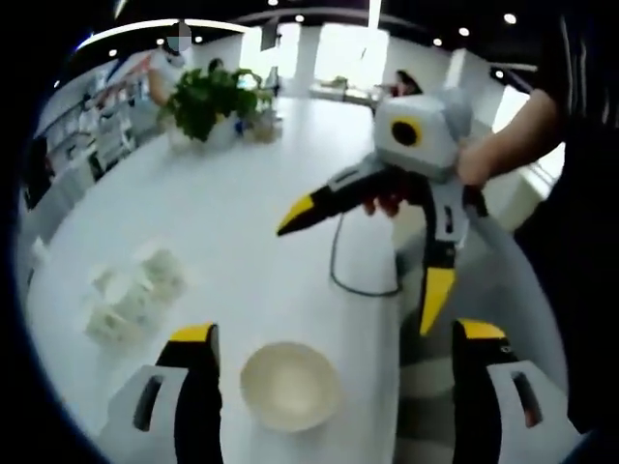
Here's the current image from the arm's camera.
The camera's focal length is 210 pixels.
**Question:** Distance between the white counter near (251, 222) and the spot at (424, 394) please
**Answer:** 39.4 centimetres

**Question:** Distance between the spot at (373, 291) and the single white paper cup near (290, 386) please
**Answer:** 19.5 centimetres

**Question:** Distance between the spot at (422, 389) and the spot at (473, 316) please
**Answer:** 12.0 centimetres

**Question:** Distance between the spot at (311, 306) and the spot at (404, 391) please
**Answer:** 18.8 centimetres

